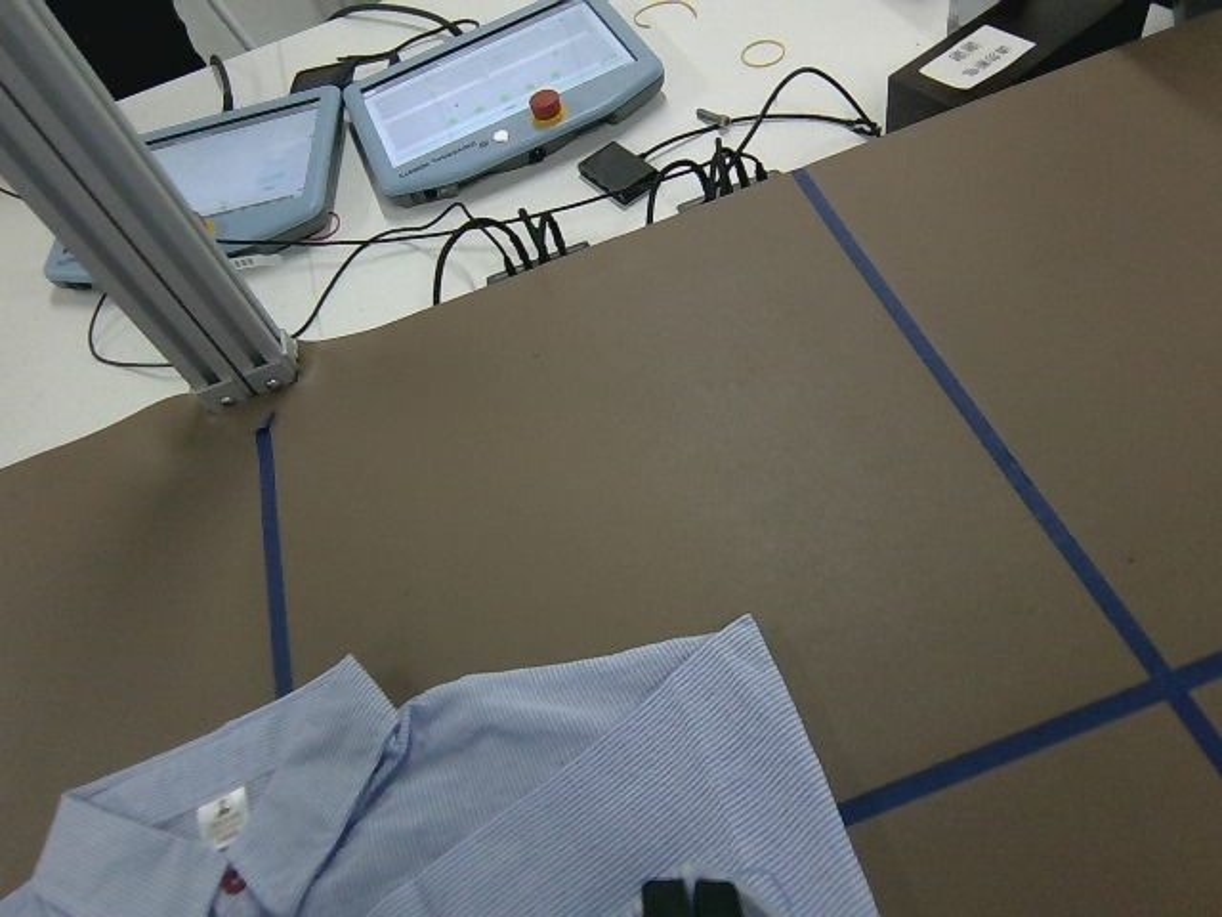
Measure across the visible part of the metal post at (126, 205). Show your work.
Physical size ~ 6.6 cm
Edges: (70, 248), (166, 176)
Size in the image = sqrt((166 - 70)**2 + (248 - 176)**2) = 120 px
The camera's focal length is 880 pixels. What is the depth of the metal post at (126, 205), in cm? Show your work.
Distance from the camera = focal length * physical size / size in the image = 880 * 6.6 / 120 = 48.4 cm
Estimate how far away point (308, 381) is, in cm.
59.5
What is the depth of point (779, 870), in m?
0.367
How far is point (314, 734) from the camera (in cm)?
44.5
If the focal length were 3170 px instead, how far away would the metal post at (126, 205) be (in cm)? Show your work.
Distance from the camera = focal length * physical size / size in the image = 3170 * 6.6 / 120 = 174.3 cm
